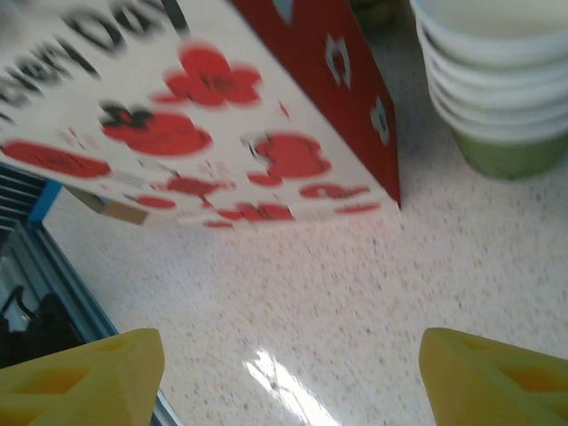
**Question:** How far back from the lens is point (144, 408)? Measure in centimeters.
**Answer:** 8.3cm

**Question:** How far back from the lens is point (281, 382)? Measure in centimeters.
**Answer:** 30.8cm

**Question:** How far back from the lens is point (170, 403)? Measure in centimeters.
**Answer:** 36.0cm

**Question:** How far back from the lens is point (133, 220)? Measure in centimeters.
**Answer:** 45.1cm

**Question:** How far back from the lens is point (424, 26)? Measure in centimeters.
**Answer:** 13.8cm

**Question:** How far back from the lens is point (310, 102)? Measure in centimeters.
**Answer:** 15.2cm

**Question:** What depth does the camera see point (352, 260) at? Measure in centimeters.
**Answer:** 30.6cm

